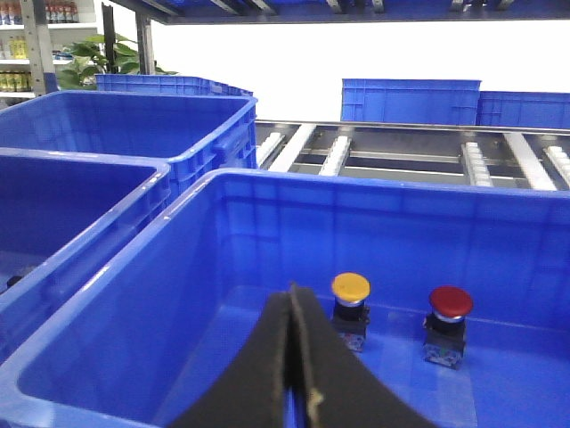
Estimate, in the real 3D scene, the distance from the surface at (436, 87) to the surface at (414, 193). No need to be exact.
712 mm

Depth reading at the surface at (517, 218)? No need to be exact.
398 mm

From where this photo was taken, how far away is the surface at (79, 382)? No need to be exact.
270 mm

